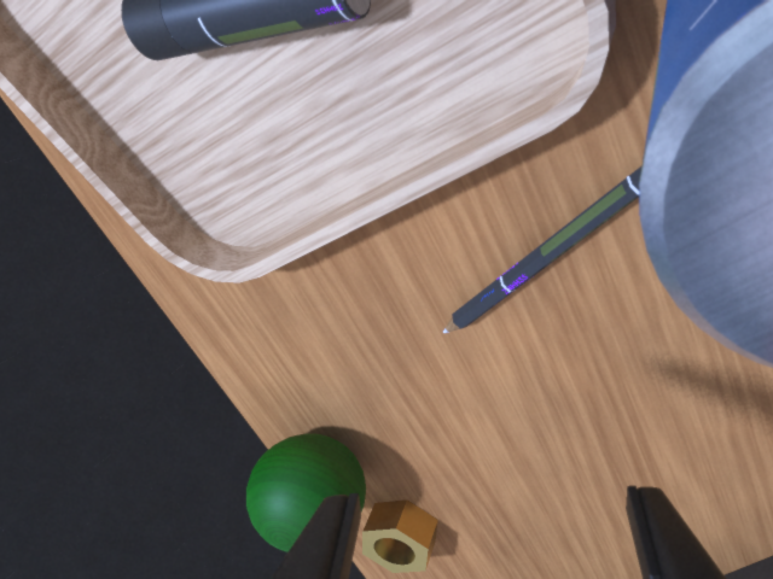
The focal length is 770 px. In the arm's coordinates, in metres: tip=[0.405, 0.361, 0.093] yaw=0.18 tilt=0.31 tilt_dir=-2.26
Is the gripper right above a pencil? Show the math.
Pencil: at (548, 251)
Spot straight below the gripper: (560, 258)
Error right in the picture ≈ -0.003 m
Error up in the picture ≈ 0.008 m
Picture right, in the arm's axes = (cos(yaw), sin(yaw)) = (cos(0.18), sin(0.18)) = (0.984, 0.179)
Picture up, in the arm's axes = (-sin(yaw), cos(yaw)) = (-0.179, 0.984)
Move = error right × picture right + error up × picture up = -0.003 × (0.984, 0.179) + 0.008 × (-0.179, 0.984) = (-0.004, 0.007) m
New position = tip + move = (0.405, 0.361) + (-0.004, 0.007) = (0.401, 0.368) m
Distance to move = √((-0.004)² + 0.007²) = 0.008 m
Lined up (within 0.02 m)? 0.008 < 0.02, so yes
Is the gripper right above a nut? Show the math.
Nut: at (402, 527)
Spot straight below the gripper: (560, 258)
Error right in the picture ≈ -0.066 m
Error up in the picture ≈ -0.150 m
Picture right, in the arm's axes = (cos(yaw), sin(yaw)) = (cos(0.18), sin(0.18)) = (0.984, 0.179)
Picture up, in the arm's axes = (-sin(yaw), cos(yaw)) = (-0.179, 0.984)
Move = error right × picture right + error up × picture up = -0.066 × (0.984, 0.179) + (-0.150) × (-0.179, 0.984) = (-0.038, -0.159) m
New position = tip + move = (0.405, 0.361) + (-0.038, -0.159) = (0.367, 0.202) m
Distance to move = √((-0.038)² + (-0.159)²) = 0.163 m
Lined up (within 0.02 m)? 0.163 ≥ 0.02, so no
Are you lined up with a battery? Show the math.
Battery: at (226, 22)
Spot straight below the gripper: (560, 258)
Error right in the picture ≈ -0.093 m
Error up in the picture ≈ 0.083 m
Picture right, in the arm's axes = (cos(yaw), sin(yaw)) = (cos(0.18), sin(0.18)) = (0.984, 0.179)
Picture up, in the arm's axes = (-sin(yaw), cos(yaw)) = (-0.179, 0.984)
Move = error right × picture right + error up × picture up = -0.093 × (0.984, 0.179) + 0.083 × (-0.179, 0.984) = (-0.106, 0.065) m
New position = tip + move = (0.405, 0.361) + (-0.106, 0.065) = (0.299, 0.426) m
Distance to move = √((-0.106)² + 0.065²) = 0.124 m
Lined up (within 0.02 m)? 0.124 ≥ 0.02, so no
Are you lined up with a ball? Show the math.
Ball: at (300, 485)
Spot straight below the gripper: (560, 258)
Error right in the picture ≈ -0.097 m
Error up in the picture ≈ -0.099 m
Picture right, in the arm's axes = (cos(yaw), sin(yaw)) = (cos(0.18), sin(0.18)) = (0.984, 0.179)
Picture up, in the arm's axes = (-sin(yaw), cos(yaw)) = (-0.179, 0.984)
Move = error right × picture right + error up × picture up = -0.097 × (0.984, 0.179) + (-0.099) × (-0.179, 0.984) = (-0.078, -0.115) m
New position = tip + move = (0.405, 0.361) + (-0.078, -0.115) = (0.327, 0.246) m
Distance to move = √((-0.078)² + (-0.115)²) = 0.139 m
Lined up (within 0.02 m)? 0.139 ≥ 0.02, so no
